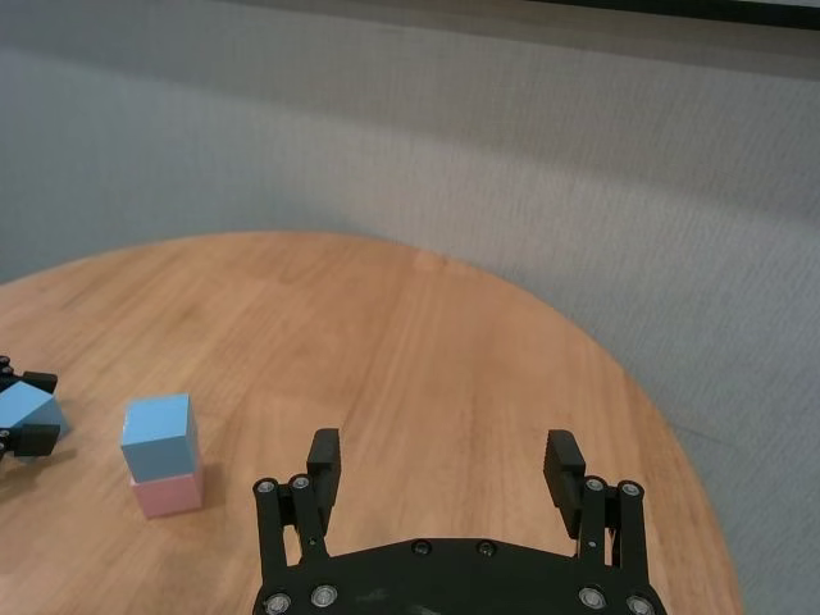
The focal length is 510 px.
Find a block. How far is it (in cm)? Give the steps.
Location: (160, 449)
Edges: (151, 398), (165, 477)
Span in the image = √((165 - 151)² + (477 - 398)²) = 80 px
Real span ≈ 4.1 cm
Depth = focal length · real span / span in the image = 510 · 4.1 / 80 = 26.1 cm
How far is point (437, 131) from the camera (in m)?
0.47
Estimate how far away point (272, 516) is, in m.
0.13
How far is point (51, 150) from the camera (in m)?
0.75
